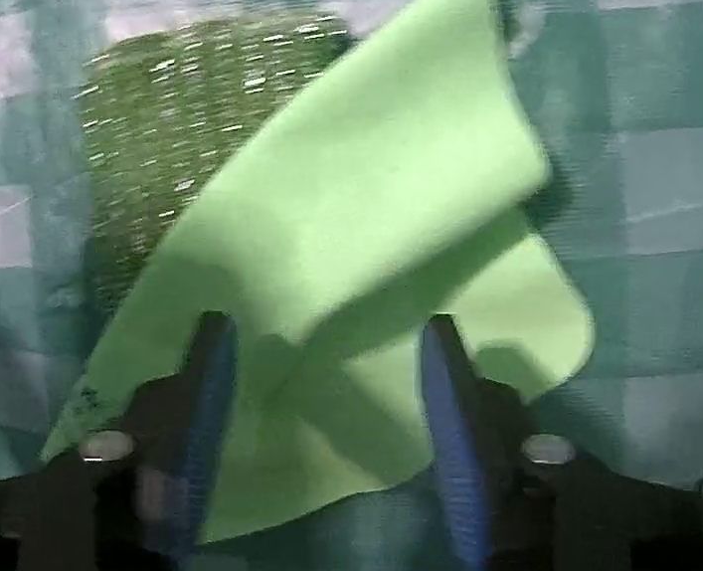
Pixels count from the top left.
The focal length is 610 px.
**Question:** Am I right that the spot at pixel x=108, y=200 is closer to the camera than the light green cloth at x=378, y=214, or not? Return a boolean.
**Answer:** False

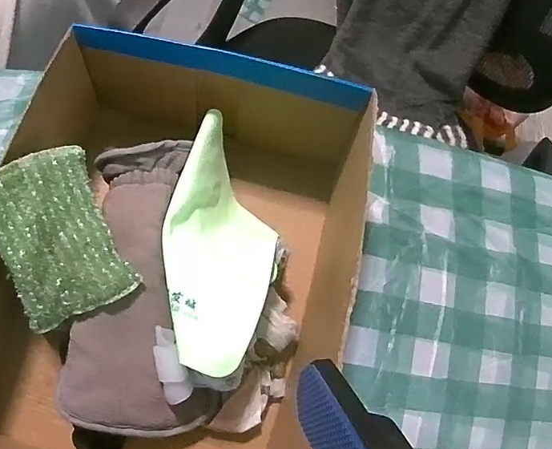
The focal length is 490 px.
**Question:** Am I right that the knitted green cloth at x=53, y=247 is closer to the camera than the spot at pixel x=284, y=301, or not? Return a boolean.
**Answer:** True

